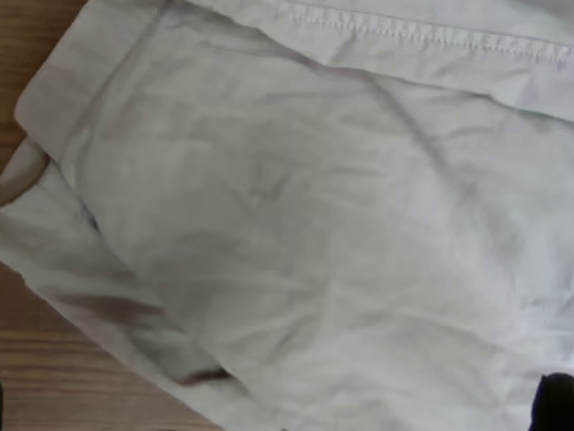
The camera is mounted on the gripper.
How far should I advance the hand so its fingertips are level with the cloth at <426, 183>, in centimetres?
19.5
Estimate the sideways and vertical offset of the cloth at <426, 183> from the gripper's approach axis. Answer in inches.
3.2 to the right / 2.0 down
